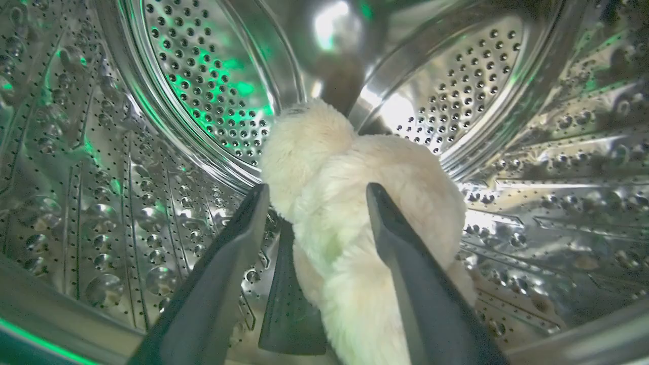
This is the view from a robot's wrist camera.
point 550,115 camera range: 274 mm
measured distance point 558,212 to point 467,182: 120 mm
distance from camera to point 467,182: 337 mm
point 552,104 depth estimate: 275 mm
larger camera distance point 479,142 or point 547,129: point 479,142
